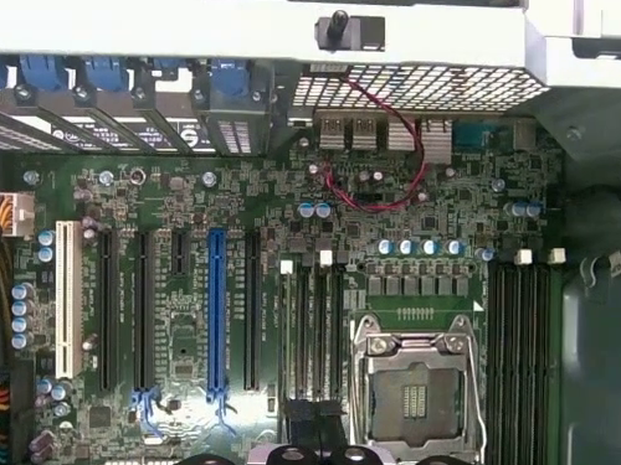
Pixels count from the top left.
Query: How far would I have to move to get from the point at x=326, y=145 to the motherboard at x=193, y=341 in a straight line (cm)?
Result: 13.5
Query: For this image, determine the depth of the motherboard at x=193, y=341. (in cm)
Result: 28.0
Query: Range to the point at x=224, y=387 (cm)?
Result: 27.5
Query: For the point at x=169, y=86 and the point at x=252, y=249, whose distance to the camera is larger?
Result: point at x=252, y=249
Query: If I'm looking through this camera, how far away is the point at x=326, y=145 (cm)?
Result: 27.1
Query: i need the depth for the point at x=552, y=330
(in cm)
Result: 30.0
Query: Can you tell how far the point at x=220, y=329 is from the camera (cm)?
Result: 27.4
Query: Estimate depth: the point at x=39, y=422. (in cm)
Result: 27.1
